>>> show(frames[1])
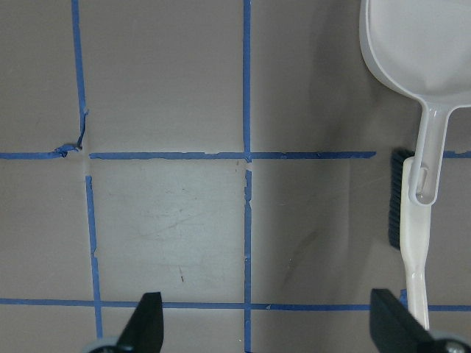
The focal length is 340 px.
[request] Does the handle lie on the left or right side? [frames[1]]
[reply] right
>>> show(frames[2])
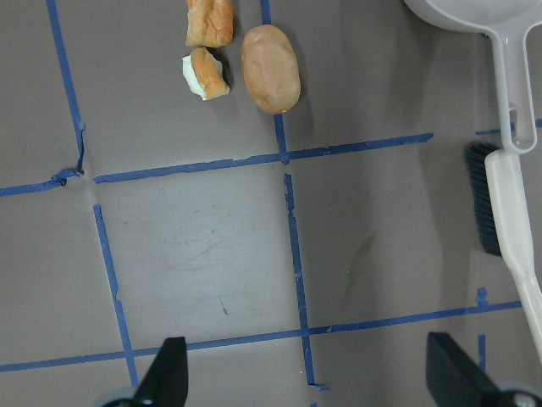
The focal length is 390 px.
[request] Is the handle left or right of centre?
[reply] right
